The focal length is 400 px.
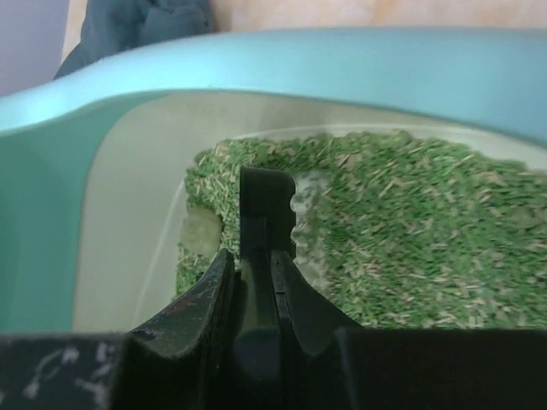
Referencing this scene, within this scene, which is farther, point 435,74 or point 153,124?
point 153,124

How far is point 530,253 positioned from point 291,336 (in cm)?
16.3

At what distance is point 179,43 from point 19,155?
0.124m

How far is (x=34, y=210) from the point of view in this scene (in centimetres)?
21.1

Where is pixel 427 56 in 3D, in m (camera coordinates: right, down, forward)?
(0.027, -0.026, 0.071)

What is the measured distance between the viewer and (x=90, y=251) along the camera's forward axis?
257 mm

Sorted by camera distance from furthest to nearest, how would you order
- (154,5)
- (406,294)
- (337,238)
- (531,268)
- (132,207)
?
(154,5) > (132,207) > (337,238) > (406,294) > (531,268)

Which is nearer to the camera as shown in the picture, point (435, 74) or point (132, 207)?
point (435, 74)

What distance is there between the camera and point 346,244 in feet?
0.785

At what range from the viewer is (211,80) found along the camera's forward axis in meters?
0.095

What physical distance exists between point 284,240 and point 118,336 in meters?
0.150

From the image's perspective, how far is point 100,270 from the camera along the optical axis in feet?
0.874

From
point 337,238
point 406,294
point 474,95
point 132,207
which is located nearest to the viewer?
point 474,95

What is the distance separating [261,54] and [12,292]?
194mm

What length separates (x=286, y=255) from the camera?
13.4 centimetres

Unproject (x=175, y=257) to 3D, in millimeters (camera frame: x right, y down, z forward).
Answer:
(-76, 41, 309)

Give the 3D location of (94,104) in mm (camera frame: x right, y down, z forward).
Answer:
(-58, -33, 128)

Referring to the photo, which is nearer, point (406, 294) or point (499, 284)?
point (499, 284)

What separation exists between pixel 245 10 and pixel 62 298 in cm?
23.3

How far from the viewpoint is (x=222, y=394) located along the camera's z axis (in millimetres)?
78

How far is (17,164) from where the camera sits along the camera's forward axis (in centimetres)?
18.7

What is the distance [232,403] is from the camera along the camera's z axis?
0.078 meters

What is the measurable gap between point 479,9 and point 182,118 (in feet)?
0.563
